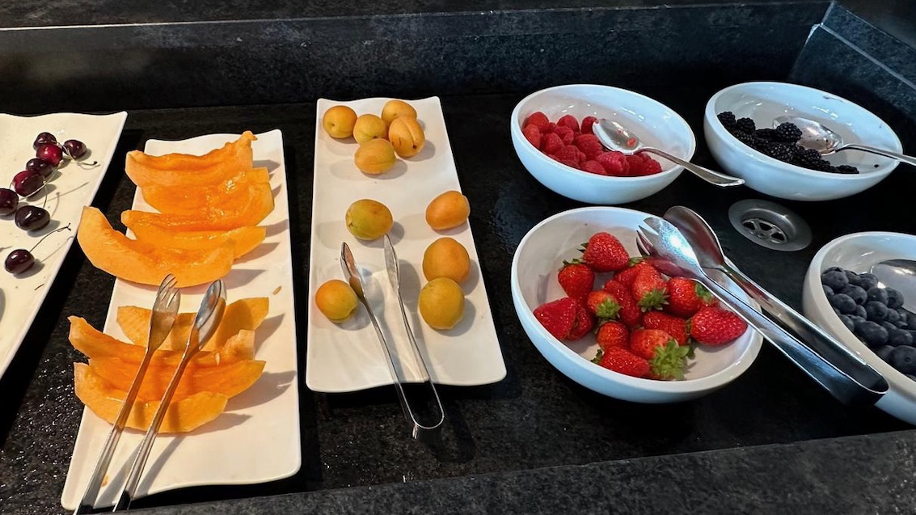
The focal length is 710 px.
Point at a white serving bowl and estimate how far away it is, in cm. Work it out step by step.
Pixel: (581, 351)
Endpoints: (523, 242), (707, 392)
Size in the image = sqrt((707 - 523)^2 + (392 - 242)^2) = 237 px
Real size ≈ 20.2 cm
Depth = focal length * real size / size in the image = 710 * 20.2 / 237 = 60.5 cm
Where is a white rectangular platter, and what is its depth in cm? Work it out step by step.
Pixel: (251, 410)
Endpoints: (179, 487), (280, 134)
Size in the image = sqrt((280 - 179)^2 + (487 - 134)^2) = 367 px
Real size ≈ 28.1 cm
Depth = focal length * real size / size in the image = 710 * 28.1 / 367 = 54.4 cm
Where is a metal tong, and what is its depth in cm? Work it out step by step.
Pixel: (154, 339)
Endpoints: (79, 514), (174, 276)
Size in the image = sqrt((174 - 79)^2 + (514 - 276)^2) = 256 px
Real size ≈ 20.5 cm
Depth = focal length * real size / size in the image = 710 * 20.5 / 256 = 56.9 cm
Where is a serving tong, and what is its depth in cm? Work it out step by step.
Pixel: (389, 353)
Endpoints: (348, 244), (432, 428)
Size in the image = sqrt((432 - 348)^2 + (428 - 244)^2) = 202 px
Real size ≈ 16.8 cm
Depth = focal length * real size / size in the image = 710 * 16.8 / 202 = 59.0 cm
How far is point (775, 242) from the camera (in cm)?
73.4
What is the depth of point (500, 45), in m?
0.858
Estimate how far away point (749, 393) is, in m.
0.601
